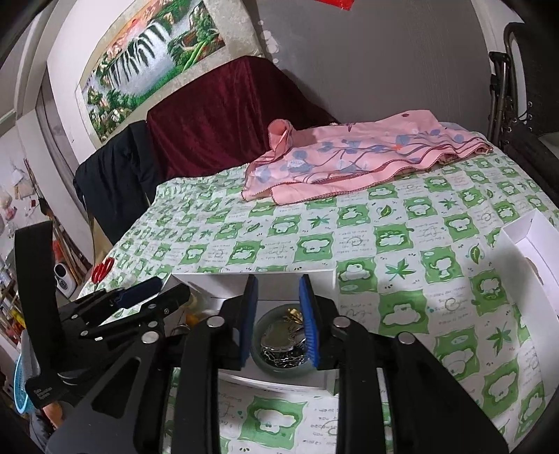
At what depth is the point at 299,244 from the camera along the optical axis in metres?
0.264

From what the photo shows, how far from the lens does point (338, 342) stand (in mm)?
67

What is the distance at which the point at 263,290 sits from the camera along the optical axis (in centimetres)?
20.0

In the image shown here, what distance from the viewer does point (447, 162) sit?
0.288 m

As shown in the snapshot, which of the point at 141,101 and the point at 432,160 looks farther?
the point at 141,101

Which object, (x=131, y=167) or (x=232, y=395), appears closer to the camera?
(x=232, y=395)

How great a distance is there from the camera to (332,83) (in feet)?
1.778

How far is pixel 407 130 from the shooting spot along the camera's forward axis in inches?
17.43

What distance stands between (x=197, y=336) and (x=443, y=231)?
258 millimetres

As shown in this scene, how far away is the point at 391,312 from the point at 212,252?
0.250 meters

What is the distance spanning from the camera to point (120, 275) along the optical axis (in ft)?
1.146

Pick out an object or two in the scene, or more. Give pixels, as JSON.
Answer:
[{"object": "white box lid", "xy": [534, 251]}]

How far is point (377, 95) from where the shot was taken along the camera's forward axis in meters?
0.521

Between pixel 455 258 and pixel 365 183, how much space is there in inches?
7.20

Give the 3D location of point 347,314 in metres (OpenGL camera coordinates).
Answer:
(0.062, -0.076, -0.173)

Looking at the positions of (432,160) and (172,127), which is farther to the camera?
(172,127)

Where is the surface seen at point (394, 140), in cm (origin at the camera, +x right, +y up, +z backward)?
(25.1, 19.0, -38.4)

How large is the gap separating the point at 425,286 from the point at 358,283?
6.7 centimetres
